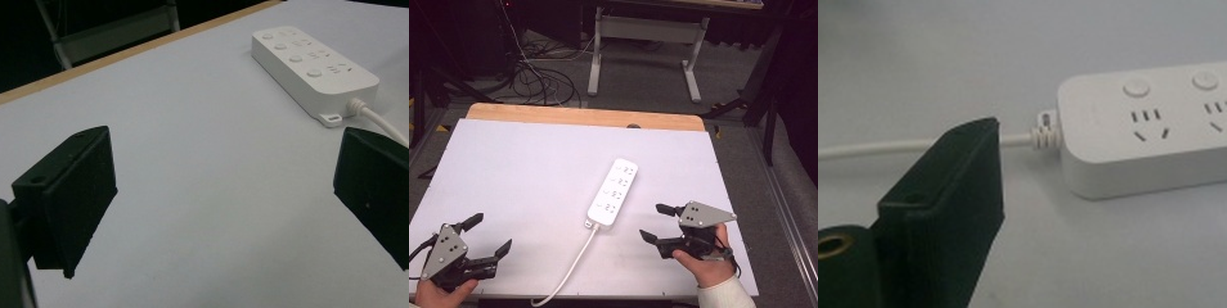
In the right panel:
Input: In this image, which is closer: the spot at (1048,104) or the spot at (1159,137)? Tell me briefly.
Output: The spot at (1159,137).
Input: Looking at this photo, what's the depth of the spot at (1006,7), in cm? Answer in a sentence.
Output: I'd estimate 36.8 cm.
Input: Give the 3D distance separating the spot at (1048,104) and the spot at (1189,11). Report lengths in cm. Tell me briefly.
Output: Around 16.3 cm, point to point.
